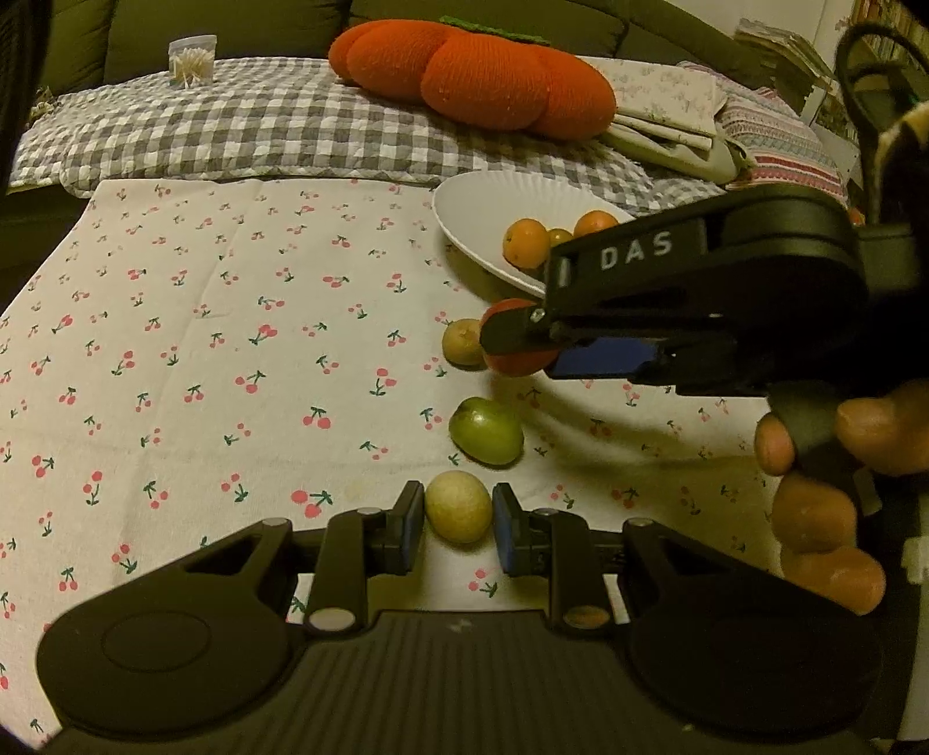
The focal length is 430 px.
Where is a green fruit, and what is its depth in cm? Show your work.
Location: (486, 431)
Opposite edges: (456, 409), (522, 454)
Apparent size = √((522 − 456)² + (454 − 409)²) = 80 px
Actual size ≈ 3.7 cm
Depth = focal length × actual size ÷ apparent size = 430 × 3.7 ÷ 80 = 19.9 cm
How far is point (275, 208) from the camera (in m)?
0.322
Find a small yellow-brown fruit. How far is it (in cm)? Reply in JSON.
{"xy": [463, 341], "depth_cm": 23.0}
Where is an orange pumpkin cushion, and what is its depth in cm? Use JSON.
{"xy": [476, 82], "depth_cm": 33.8}
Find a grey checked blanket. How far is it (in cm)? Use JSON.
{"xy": [233, 128], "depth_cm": 32.4}
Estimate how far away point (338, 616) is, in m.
0.062
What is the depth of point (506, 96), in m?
0.350
